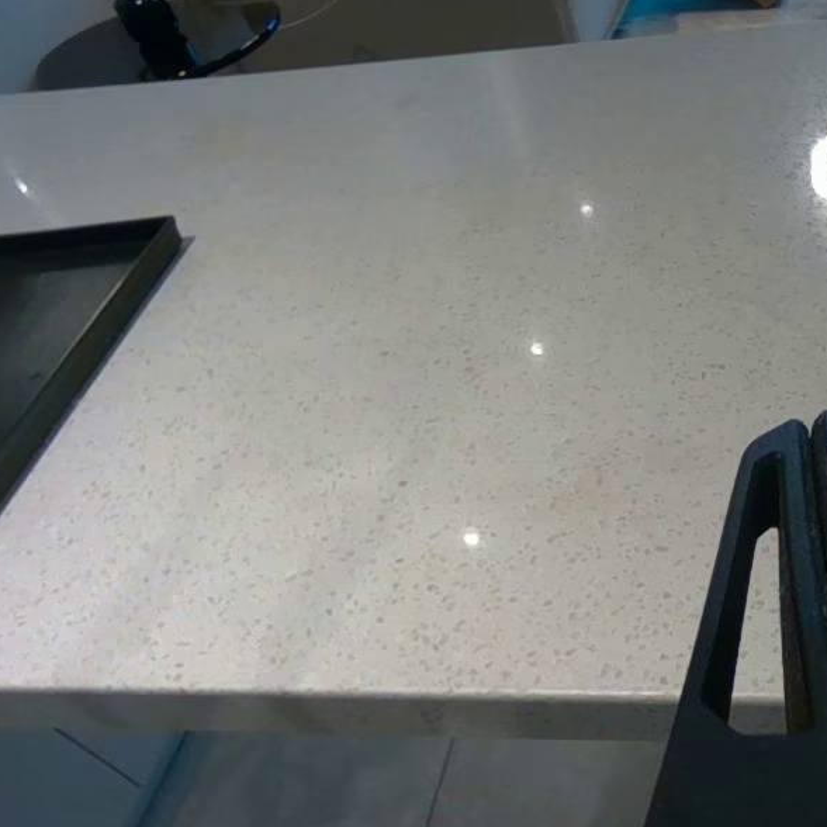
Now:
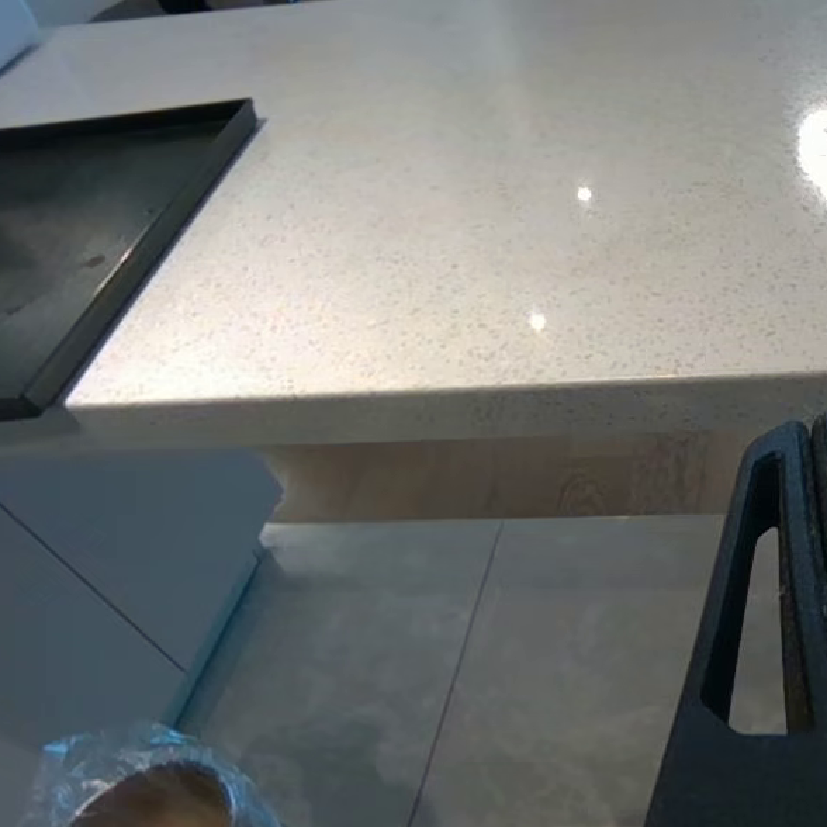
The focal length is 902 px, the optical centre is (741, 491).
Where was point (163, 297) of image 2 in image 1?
[39, 509]
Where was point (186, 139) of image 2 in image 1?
[95, 267]
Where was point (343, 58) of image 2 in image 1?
[292, 152]
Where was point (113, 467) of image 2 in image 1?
hidden
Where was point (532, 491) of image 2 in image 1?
hidden
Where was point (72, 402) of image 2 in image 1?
out of view
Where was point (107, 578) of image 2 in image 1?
hidden
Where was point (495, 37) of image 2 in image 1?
[471, 129]
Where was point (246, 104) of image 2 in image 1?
[168, 223]
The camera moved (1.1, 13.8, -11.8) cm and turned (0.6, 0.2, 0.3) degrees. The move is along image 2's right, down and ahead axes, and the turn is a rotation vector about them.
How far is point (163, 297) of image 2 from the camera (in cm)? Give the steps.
Match in image 1: (39, 509)
Lens distortion: too large to triangulate
Estimated depth ~ 55.9 cm
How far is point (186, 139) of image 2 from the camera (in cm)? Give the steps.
Match in image 1: (95, 267)
Lens distortion: too large to triangulate
Estimated depth ~ 69.5 cm
